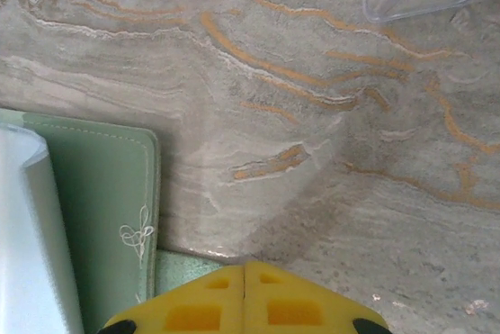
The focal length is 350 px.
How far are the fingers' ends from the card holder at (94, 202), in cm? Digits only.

6.2

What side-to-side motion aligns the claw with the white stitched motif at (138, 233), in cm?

left by 3.5

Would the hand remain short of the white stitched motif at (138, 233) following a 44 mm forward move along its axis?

no

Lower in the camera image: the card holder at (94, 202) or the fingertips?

the fingertips

